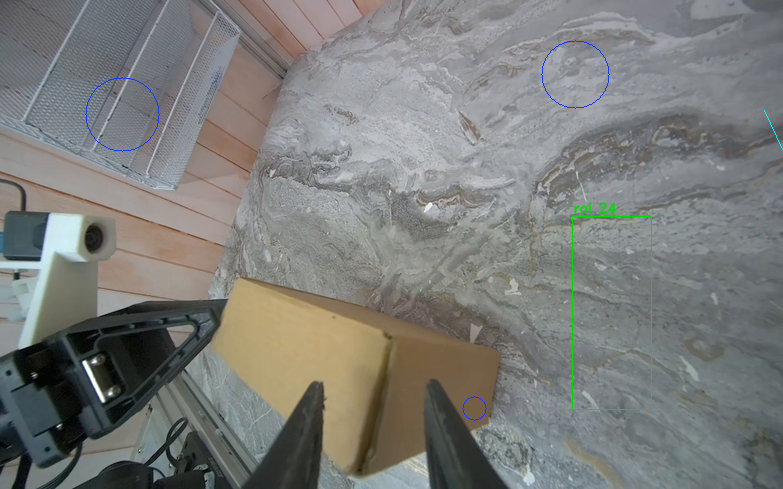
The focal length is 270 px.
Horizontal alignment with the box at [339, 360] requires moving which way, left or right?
left

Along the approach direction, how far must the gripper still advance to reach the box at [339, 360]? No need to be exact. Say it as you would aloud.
twenty-six millimetres

